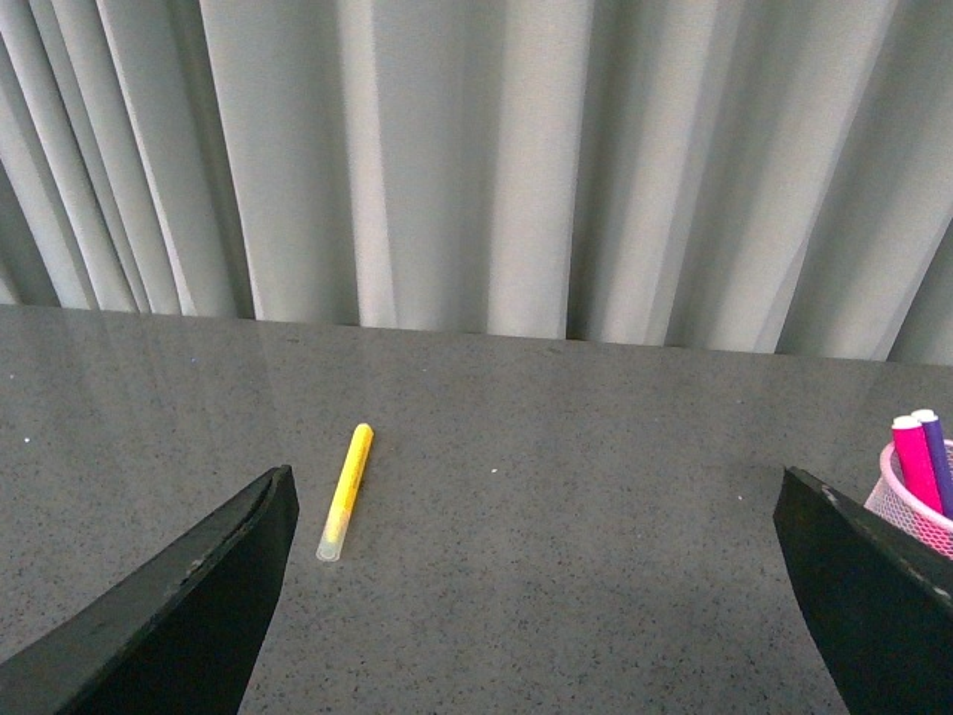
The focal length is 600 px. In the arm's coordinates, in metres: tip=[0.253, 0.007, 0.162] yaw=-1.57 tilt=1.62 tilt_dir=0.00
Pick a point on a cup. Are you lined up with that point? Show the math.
Cup: pixel (912, 513)
Spot straight below the gripper: below the picture
Error right in the picture ≈ 0.248 m
Error up in the picture ≈ 0.184 m
Picture right, in the arm's axes = (cos(yaw), sin(yaw)) = (cos(-1.57), sin(-1.57)) = (0.001, -1.000)
Picture up, in the arm's axes = (-sin(yaw), cos(yaw)) = (1.000, 0.001)
Move = error right × picture right + error up × picture up = 0.248 × (0.001, -1.000) + 0.184 × (1.000, 0.001) = (0.184, -0.248) m
Target = tip + move = (0.253, 0.007) + (0.184, -0.248) = (0.437, -0.241) m
Length of the move = √(0.184² + (-0.248)²) = 0.309 m
Lined up (within 0.02 m)? 0.309 ≥ 0.02, so no
